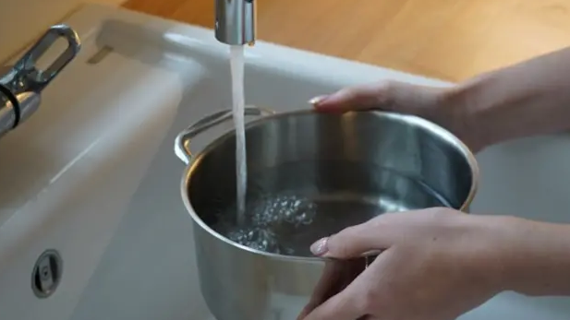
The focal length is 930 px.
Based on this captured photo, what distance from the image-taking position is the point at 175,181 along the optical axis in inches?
33.1

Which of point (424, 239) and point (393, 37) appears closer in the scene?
point (424, 239)

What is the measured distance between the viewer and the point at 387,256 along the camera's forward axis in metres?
0.54

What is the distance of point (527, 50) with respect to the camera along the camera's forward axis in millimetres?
925

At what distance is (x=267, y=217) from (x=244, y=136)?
71mm

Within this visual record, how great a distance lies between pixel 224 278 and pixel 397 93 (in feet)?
0.76

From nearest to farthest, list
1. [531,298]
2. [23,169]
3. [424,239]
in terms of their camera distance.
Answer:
[424,239] → [23,169] → [531,298]

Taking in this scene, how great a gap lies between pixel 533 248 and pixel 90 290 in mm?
367

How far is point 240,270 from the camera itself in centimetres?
56

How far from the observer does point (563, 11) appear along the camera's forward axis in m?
1.00

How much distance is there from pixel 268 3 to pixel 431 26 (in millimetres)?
172

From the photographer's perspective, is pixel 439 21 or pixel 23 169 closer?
pixel 23 169

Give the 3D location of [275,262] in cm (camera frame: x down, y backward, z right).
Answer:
(6, -54, -1)

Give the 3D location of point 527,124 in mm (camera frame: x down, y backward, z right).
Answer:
(-28, -734, 193)

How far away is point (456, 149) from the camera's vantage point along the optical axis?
645 millimetres

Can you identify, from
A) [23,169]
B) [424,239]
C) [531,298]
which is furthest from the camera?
[531,298]

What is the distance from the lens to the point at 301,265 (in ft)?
1.77

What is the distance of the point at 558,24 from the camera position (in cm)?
97

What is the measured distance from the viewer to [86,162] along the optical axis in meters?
0.73

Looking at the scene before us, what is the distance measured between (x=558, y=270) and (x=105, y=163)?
363 millimetres

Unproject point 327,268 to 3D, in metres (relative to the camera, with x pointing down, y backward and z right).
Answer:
(0.06, -0.55, 0.03)

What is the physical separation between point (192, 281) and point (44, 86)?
0.87 ft
